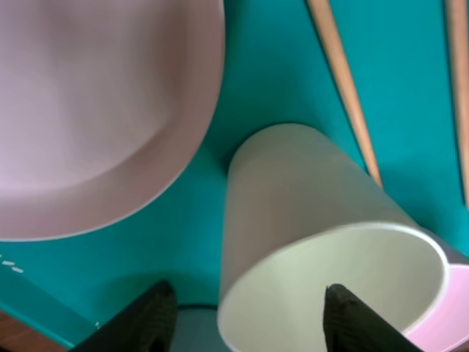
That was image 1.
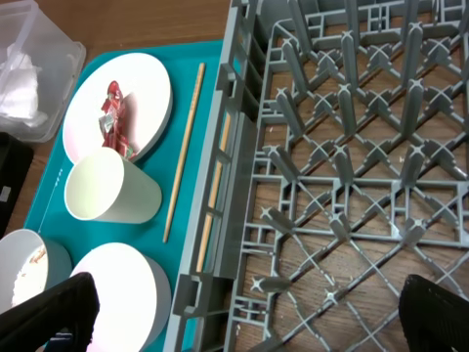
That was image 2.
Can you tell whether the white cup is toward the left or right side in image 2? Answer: left
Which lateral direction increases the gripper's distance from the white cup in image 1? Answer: left
